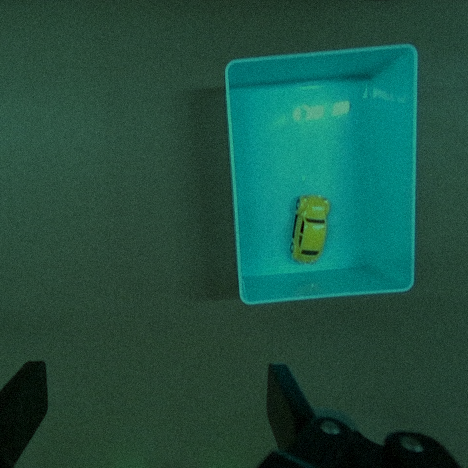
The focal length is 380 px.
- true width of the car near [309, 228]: 4.7 cm
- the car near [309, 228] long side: 10.8 cm
